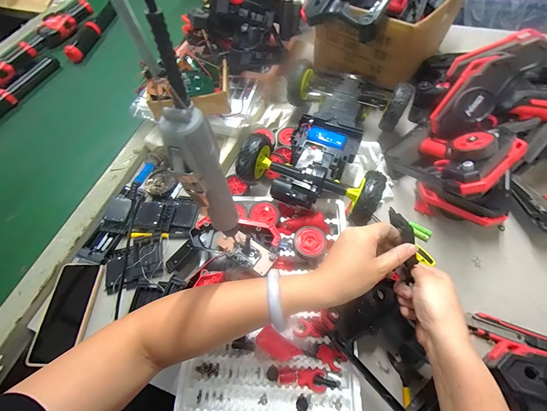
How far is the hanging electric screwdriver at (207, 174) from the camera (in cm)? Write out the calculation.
Opposite edges: (180, 108), (225, 233)
Actual size parallel to the image plane ~ 12.4 cm
Size in the image = sqrt((225 - 180)**2 + (233 - 108)**2) = 133 px
Focal length ~ 260 px
Distance = focal length * actual size / size in the image = 260 * 12.4 / 133 = 24.2 cm
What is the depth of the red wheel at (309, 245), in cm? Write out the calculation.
Opposite edges: (309, 226), (309, 260)
Actual size parallel to the image plane ~ 5.9 cm
Size in the image = 260 - 226 = 34 px
Distance = focal length * actual size / size in the image = 260 * 5.9 / 34 = 45.1 cm
